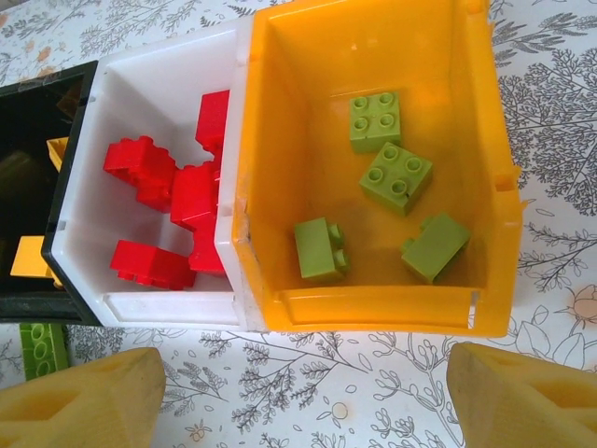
How far apart, point to point, are the surface at (365, 300) and the orange-yellow container at (373, 313)?
9 mm

How far does the orange-yellow container at (373, 313) lie from the point of view of this shot?
a) 180 mm
b) 344 mm
c) 659 mm
d) 1260 mm
a

Are the camera and the surface at (365, 300) separated by more than 90 mm?
a) No
b) Yes
b

